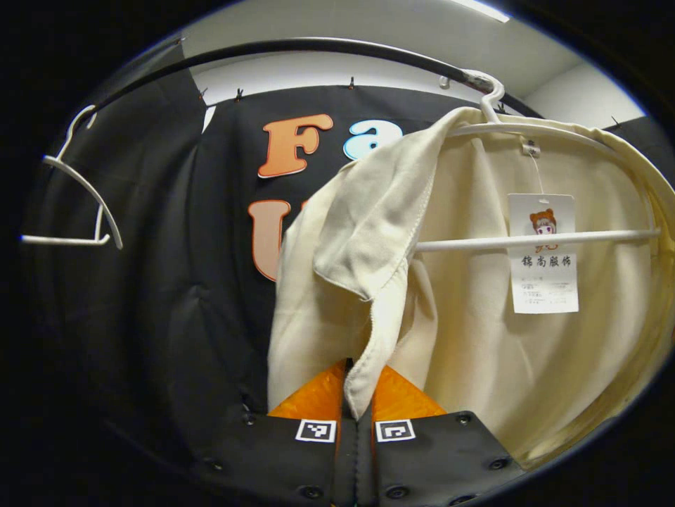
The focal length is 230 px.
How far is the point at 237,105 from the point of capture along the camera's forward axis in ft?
2.663

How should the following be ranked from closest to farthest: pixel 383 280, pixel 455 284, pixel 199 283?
pixel 383 280, pixel 455 284, pixel 199 283

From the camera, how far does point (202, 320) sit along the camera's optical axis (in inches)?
26.73

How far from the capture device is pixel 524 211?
10.5cm

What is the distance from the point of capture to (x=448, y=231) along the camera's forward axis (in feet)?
0.451

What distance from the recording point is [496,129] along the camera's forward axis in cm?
11.0

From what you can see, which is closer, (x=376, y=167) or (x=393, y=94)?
(x=376, y=167)

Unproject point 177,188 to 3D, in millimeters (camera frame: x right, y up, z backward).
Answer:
(-609, 277, -656)

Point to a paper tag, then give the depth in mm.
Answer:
[544, 253], 93 mm

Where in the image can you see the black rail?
(301, 45)

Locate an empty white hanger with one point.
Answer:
(80,204)

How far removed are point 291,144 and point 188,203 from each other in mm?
469

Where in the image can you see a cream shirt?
(505, 338)

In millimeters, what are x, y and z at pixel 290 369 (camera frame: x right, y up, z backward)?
(-35, -90, -134)

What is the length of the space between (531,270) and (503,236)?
0.102 ft

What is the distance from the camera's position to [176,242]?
64.3cm

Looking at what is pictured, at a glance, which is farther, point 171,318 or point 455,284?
point 171,318

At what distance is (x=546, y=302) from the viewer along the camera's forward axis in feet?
0.281

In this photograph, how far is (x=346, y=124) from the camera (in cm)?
76.7

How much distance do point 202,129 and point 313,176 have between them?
691 millimetres

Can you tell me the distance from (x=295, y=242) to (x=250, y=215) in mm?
601
